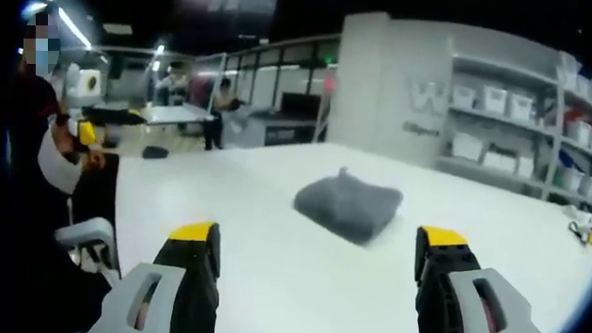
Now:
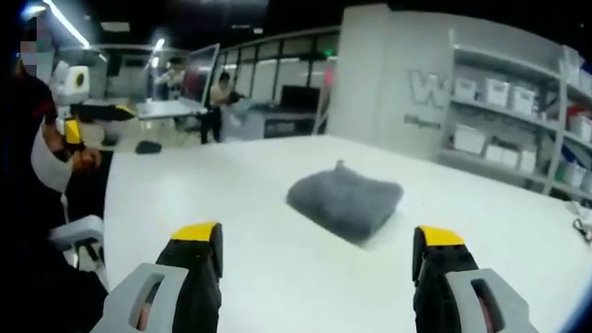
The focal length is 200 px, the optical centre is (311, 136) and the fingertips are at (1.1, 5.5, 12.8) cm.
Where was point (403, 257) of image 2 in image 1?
[403, 259]
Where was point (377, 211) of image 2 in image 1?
[378, 215]
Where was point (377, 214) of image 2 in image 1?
[378, 218]
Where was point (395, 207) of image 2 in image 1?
[395, 211]
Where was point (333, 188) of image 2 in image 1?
[337, 194]
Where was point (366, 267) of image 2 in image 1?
[368, 268]
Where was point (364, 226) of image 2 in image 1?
[366, 230]
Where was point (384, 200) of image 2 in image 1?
[385, 205]
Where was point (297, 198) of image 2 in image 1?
[304, 203]
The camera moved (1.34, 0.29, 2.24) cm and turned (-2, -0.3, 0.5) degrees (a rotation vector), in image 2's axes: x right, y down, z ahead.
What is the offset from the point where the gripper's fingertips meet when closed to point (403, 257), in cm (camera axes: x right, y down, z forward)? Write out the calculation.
Match in image 1: (403, 259)
Lens distortion: too large to triangulate
Estimated depth ≈ 25.4 cm
Right of the camera ≈ 14.8 cm
Down from the camera ≈ 19.5 cm
Offset = (right, down, depth) - fingertips = (14.8, 19.5, 25.4) - (1.1, 5.5, 12.8) = (13.7, 14.0, 12.6) cm
Between the fingers? no
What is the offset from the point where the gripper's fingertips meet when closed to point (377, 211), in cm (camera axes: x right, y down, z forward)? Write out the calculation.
Match in image 1: (378, 215)
Lens distortion: small
Corrected for the turn = (378, 215) rotated by (2, 0.3, -0.5) degrees = (379, 207)
Disparity in y = 207 - 211 = -4 px, too small to triangulate
Estimated depth ≈ 31.0 cm
Right of the camera ≈ 11.2 cm
Down from the camera ≈ 12.7 cm
Offset = (right, down, depth) - fingertips = (11.2, 12.7, 31.0) - (1.1, 5.5, 12.8) = (10.1, 7.2, 18.2) cm
Between the fingers? no
